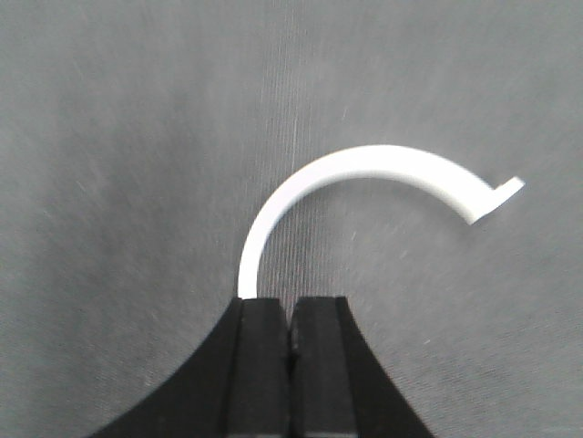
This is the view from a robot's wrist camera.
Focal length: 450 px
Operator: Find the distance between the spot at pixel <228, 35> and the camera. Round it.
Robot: The spot at pixel <228, 35> sits 12 inches from the camera.
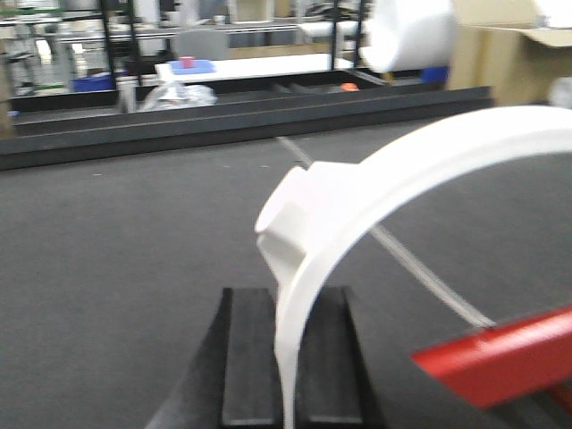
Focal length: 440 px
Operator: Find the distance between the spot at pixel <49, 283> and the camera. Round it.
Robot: The spot at pixel <49, 283> sits 27 inches from the camera.
